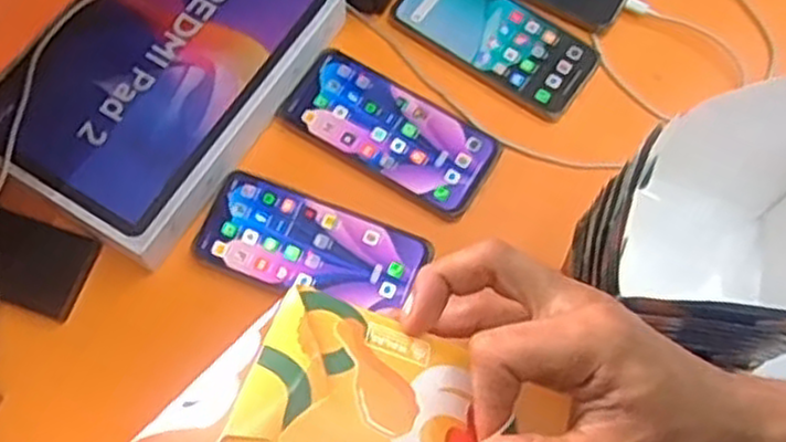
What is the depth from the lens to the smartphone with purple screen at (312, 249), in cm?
61.3
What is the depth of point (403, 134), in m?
0.638
